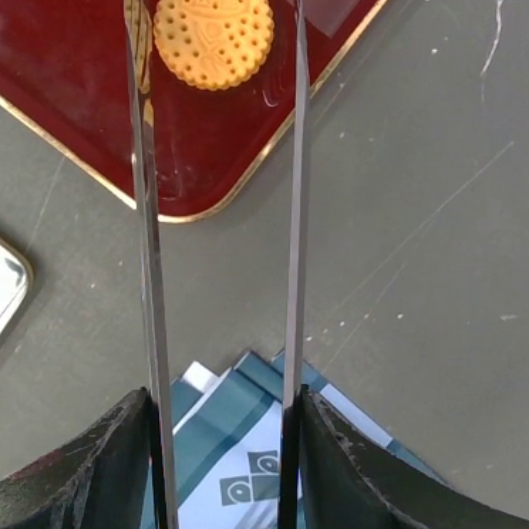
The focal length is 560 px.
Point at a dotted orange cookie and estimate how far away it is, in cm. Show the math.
Position in the image: (212, 23)
Endpoints: (155, 34), (272, 34)
Size in pixels = 272 − 155 = 117 px
Actual size ≈ 4.7 cm
Distance = focal length × actual size / size in pixels = 560 × 4.7 / 117 = 22.5 cm
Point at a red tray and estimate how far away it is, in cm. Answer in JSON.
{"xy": [41, 44], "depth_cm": 23.3}
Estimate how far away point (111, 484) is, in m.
0.096
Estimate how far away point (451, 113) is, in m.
0.246
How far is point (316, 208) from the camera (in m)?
0.253
